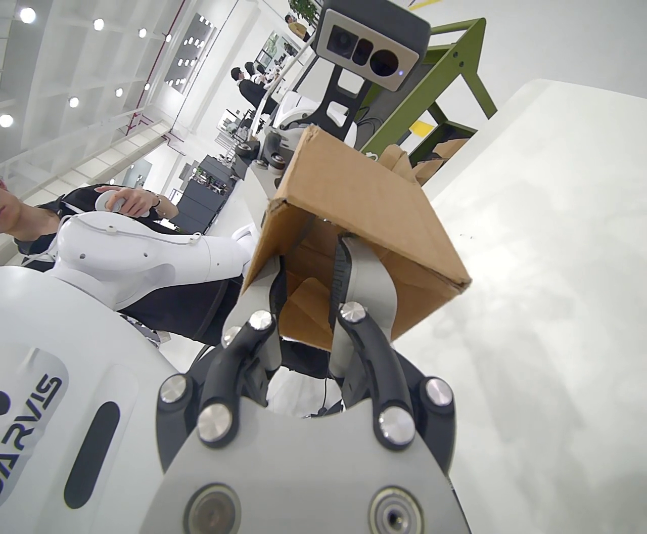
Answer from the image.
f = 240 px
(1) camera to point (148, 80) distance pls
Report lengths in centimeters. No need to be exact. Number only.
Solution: 503
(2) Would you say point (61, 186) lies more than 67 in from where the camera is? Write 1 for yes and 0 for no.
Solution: 1
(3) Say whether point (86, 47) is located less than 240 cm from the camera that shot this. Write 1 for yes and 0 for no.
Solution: 0
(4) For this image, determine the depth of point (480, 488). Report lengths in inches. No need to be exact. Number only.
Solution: 12
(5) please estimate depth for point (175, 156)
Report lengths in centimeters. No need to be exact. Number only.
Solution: 567
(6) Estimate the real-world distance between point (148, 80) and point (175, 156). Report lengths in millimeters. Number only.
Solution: 1601
